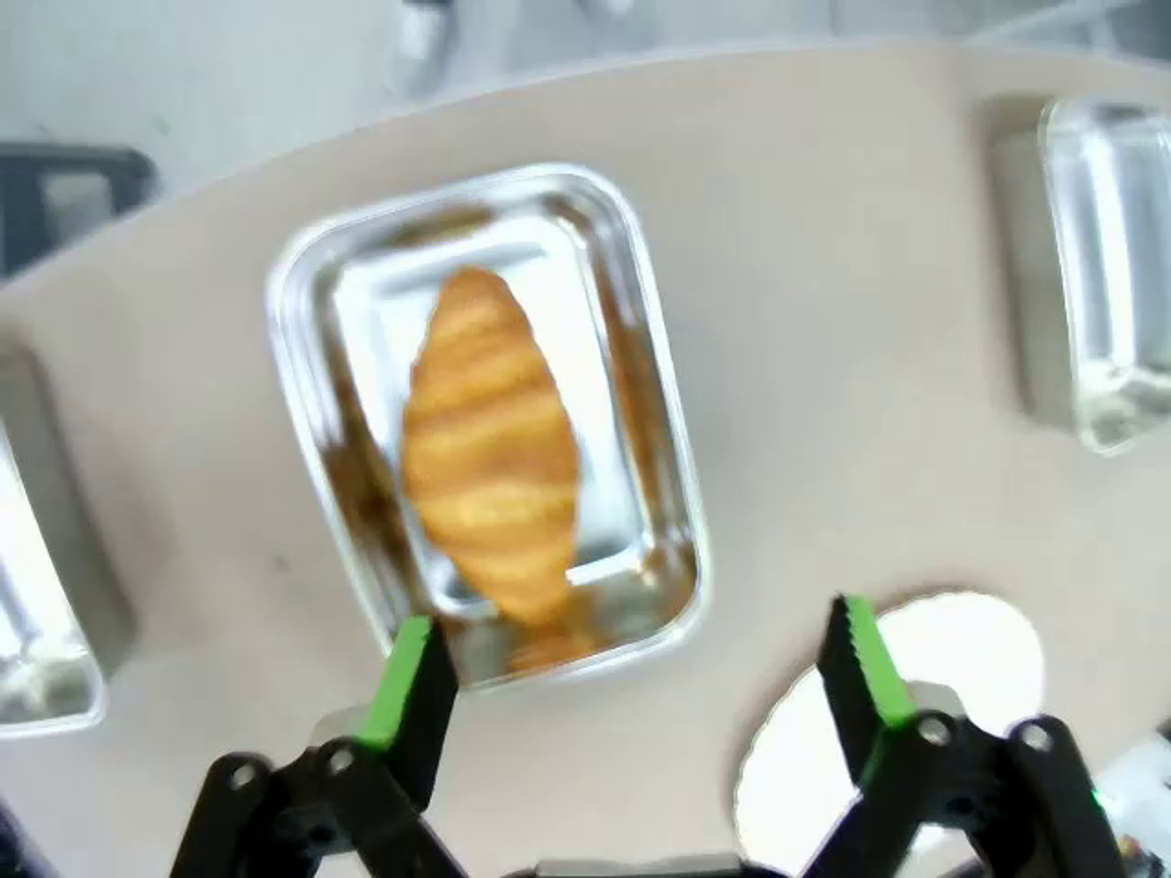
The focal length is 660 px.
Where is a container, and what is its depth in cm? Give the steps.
Position in the image: (355, 282)
Endpoints: (314, 477), (675, 391)
Span in the image = √((675 − 314)² + (477 − 391)²) = 371 px
Actual span ≈ 13.0 cm
Depth = focal length × actual span ÷ span in the image = 660 × 13.0 ÷ 371 = 23.1 cm
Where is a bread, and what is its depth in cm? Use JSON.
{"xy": [489, 449], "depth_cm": 23.3}
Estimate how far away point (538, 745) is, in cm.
31.9
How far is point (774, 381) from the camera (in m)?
0.292
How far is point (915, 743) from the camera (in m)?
0.083
